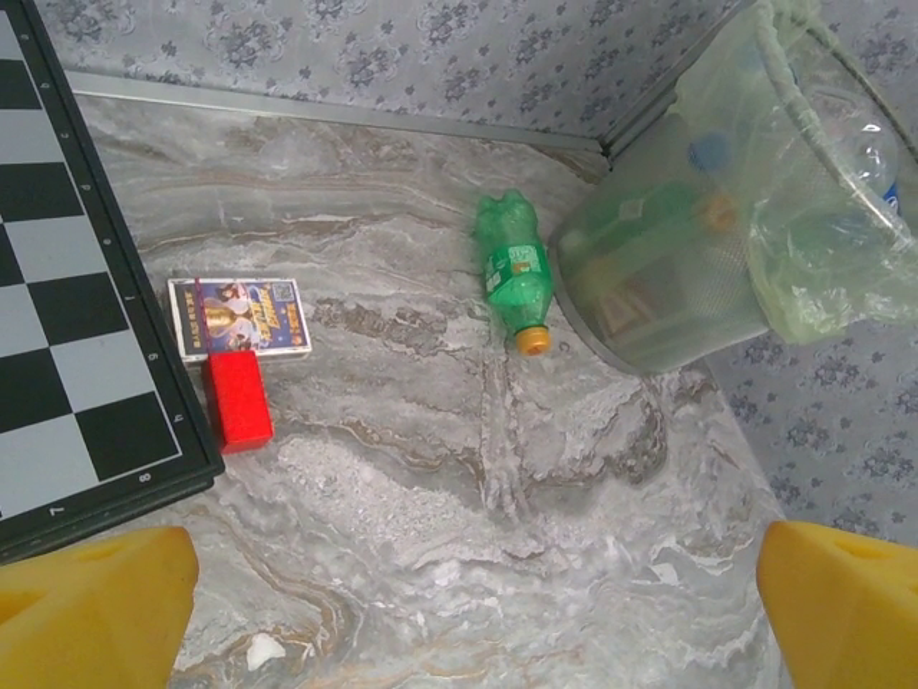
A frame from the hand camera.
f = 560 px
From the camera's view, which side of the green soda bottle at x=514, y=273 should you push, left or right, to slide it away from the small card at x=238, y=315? Left.
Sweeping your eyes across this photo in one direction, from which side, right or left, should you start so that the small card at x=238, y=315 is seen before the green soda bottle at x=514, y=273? Left.
